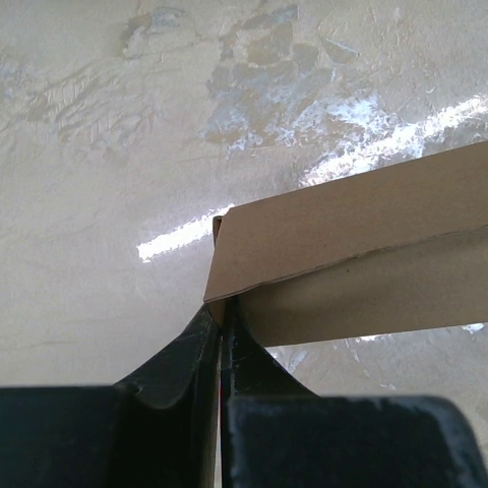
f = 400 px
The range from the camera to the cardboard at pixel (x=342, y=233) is 0.11 m.
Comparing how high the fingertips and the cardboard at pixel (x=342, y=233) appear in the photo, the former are lower.
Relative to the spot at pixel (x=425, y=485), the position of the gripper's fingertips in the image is higher.
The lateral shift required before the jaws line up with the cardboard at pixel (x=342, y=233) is 0.04 m right.
